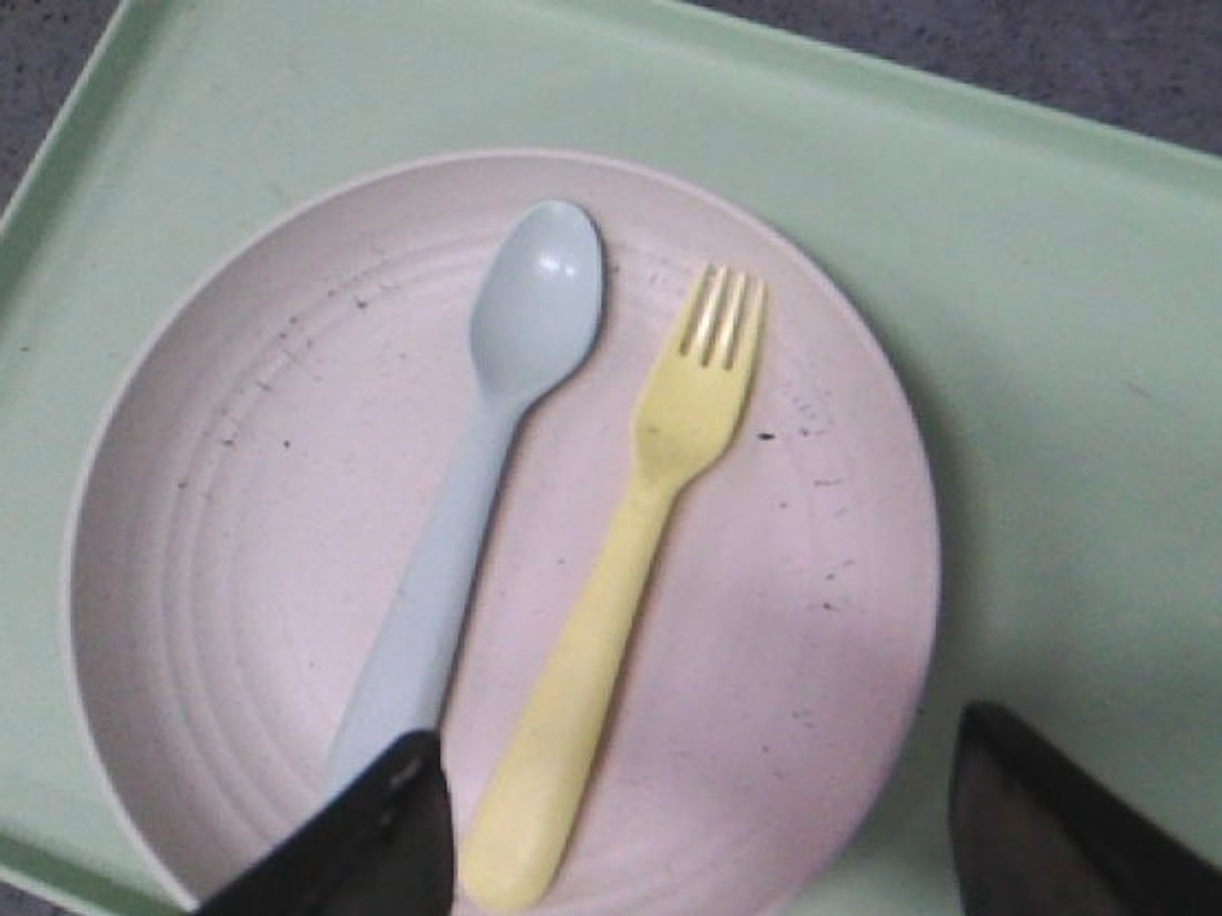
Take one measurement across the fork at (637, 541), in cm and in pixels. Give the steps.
Real span ~ 15.9 cm
Opposite edges: (491, 907), (745, 274)
Span in the image = sqrt((745 - 491)**2 + (907 - 274)**2) = 682 px
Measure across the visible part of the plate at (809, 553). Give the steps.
Real span ~ 19.4 cm
Opposite edges: (126, 388), (892, 761)
Span in the image = sqrt((892 - 126)**2 + (761 - 388)**2) = 852 px
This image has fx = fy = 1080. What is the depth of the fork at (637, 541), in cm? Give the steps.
Distance from the camera = focal length * real span / span in the image = 1080 * 15.9 / 682 = 25.2 cm
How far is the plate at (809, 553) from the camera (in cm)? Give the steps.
Distance from the camera = focal length * real span / span in the image = 1080 * 19.4 / 852 = 24.6 cm
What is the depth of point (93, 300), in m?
0.289
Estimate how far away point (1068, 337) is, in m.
0.277
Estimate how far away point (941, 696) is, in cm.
25.8
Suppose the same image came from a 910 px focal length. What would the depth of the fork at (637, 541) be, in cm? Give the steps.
Distance from the camera = focal length * real span / span in the image = 910 * 15.9 / 682 = 21.2 cm
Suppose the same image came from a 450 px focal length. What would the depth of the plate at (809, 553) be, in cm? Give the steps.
Distance from the camera = focal length * real span / span in the image = 450 * 19.4 / 852 = 10.2 cm
